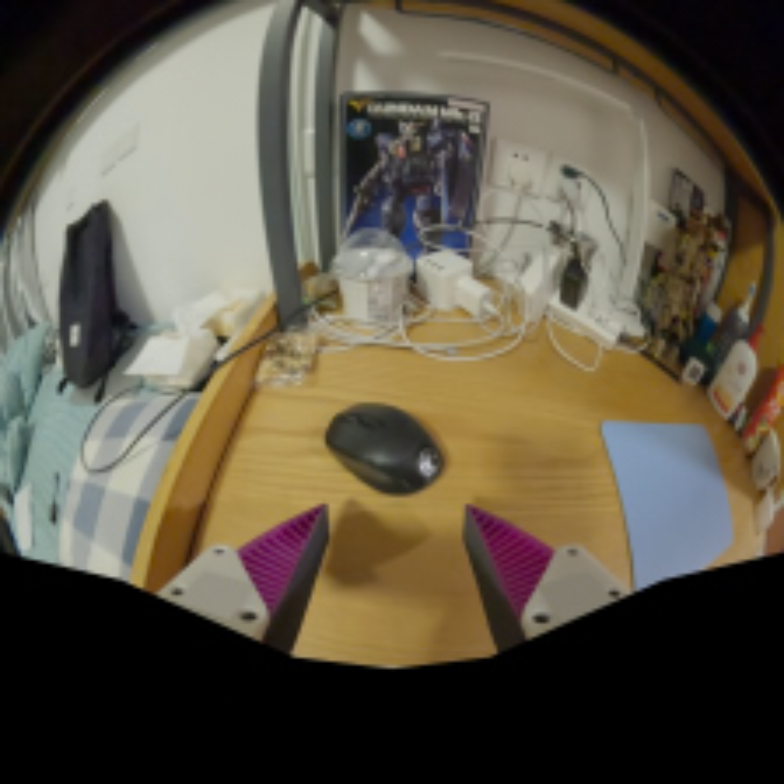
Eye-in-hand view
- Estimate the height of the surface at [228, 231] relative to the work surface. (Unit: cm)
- 8.3 centimeters
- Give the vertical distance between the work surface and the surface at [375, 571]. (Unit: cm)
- 0.0 centimeters
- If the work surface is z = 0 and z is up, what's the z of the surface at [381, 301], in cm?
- 4.5 centimeters
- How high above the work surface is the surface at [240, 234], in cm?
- 7.3 centimeters
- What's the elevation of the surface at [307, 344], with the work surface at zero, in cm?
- 2.1 centimeters
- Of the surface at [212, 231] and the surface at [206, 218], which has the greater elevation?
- the surface at [206, 218]
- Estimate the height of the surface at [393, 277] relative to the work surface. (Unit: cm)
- 7.5 centimeters
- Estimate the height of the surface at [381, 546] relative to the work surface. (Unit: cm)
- 0.0 centimeters
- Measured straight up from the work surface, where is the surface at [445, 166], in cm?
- 19.4 centimeters
